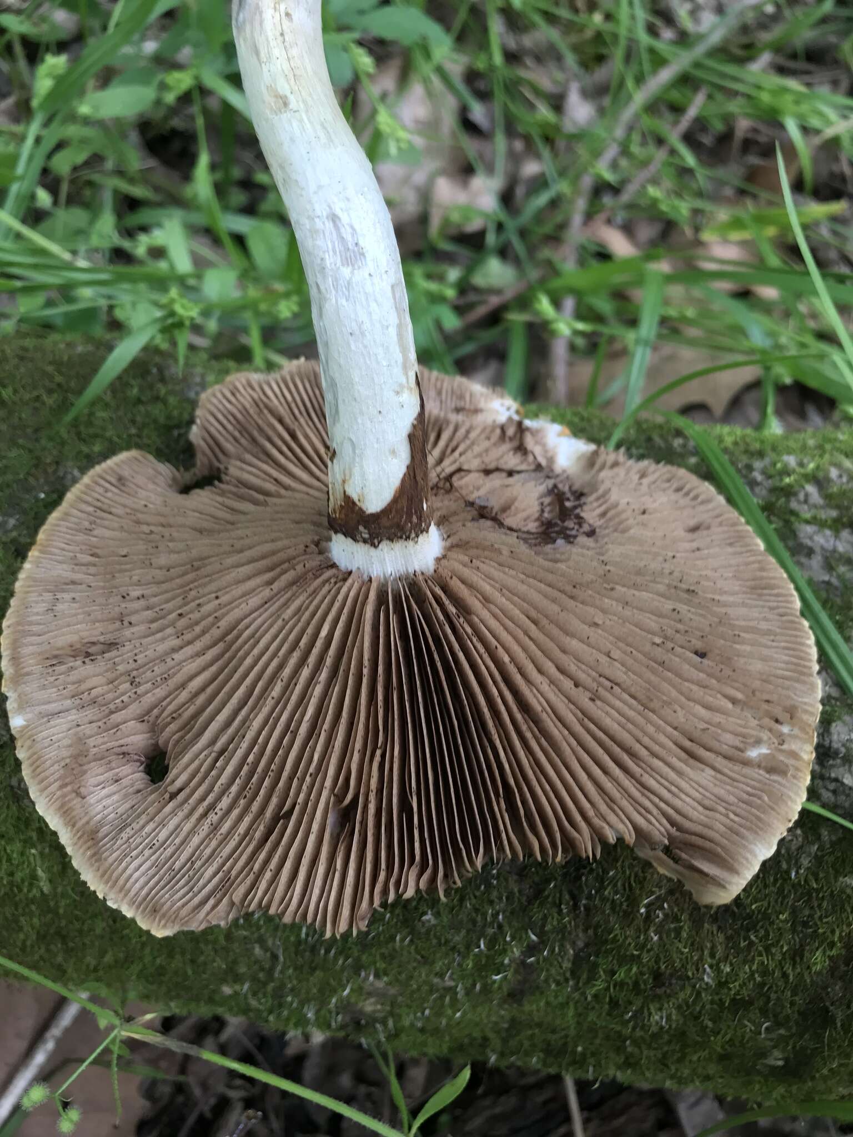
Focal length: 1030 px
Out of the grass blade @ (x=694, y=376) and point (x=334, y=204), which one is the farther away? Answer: grass blade @ (x=694, y=376)
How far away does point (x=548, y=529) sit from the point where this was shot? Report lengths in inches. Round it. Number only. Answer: 4
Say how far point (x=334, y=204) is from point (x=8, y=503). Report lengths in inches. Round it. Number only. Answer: 2
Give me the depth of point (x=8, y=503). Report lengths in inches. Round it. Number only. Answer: 5
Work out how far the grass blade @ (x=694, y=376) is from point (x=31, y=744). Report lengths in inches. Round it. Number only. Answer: 3
